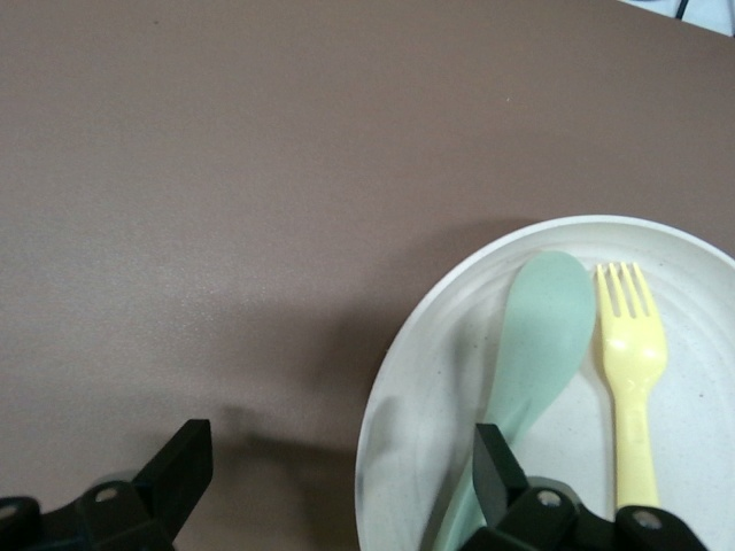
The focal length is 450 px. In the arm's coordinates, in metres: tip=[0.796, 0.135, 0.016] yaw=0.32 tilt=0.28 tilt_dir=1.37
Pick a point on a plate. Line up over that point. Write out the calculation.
Plate: at (425, 389)
Going straight down, the gripper lands at: (340, 440)
Offset right in the picture ≈ 0.035 m
Offset up in the picture ≈ 0.019 m
Picture right, in the arm's axes = (cos(yaw), sin(yaw)) = (cos(0.32), sin(0.32)) = (0.949, 0.315)
Picture up, in the arm's axes = (-sin(yaw), cos(yaw)) = (-0.315, 0.949)
Move = offset right × picture right + offset up × picture up = 0.035 × (0.949, 0.315) + 0.019 × (-0.315, 0.949) = (0.027, 0.029) m
Goal = tip + move = (0.796, 0.135) + (0.027, 0.029) = (0.823, 0.164) m
Length of the move = √(0.027² + 0.029²) = 0.040 m
Already lined up (within 0.02 m)? 0.040 ≥ 0.02, so no
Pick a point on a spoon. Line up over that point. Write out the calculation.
Spoon: at (541, 333)
Going straight down, the gripper lands at: (340, 440)
Offset right in the picture ≈ 0.078 m
Offset up in the picture ≈ 0.041 m
Picture right, in the arm's axes = (cos(yaw), sin(yaw)) = (cos(0.32), sin(0.32)) = (0.949, 0.315)
Picture up, in the arm's axes = (-sin(yaw), cos(yaw)) = (-0.315, 0.949)
Move = offset right × picture right + offset up × picture up = 0.078 × (0.949, 0.315) + 0.041 × (-0.315, 0.949) = (0.061, 0.063) m
Goal = tip + move = (0.796, 0.135) + (0.061, 0.063) = (0.857, 0.198) m
Length of the move = √(0.061² + 0.063²) = 0.088 m
Already lined up (within 0.02 m)? 0.088 ≥ 0.02, so no
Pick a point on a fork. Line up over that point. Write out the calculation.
Fork: at (628, 357)
Going straight down, the gripper lands at: (340, 440)
Offset right in the picture ≈ 0.119 m
Offset up in the picture ≈ 0.030 m
Picture right, in the arm's axes = (cos(yaw), sin(yaw)) = (cos(0.32), sin(0.32)) = (0.949, 0.315)
Picture up, in the arm's axes = (-sin(yaw), cos(yaw)) = (-0.315, 0.949)
Move = offset right × picture right + offset up × picture up = 0.119 × (0.949, 0.315) + 0.030 × (-0.315, 0.949) = (0.103, 0.066) m
Goal = tip + move = (0.796, 0.135) + (0.103, 0.066) = (0.899, 0.201) m
Length of the move = √(0.103² + 0.066²) = 0.122 m
Already lined up (within 0.02 m)? 0.122 ≥ 0.02, so no
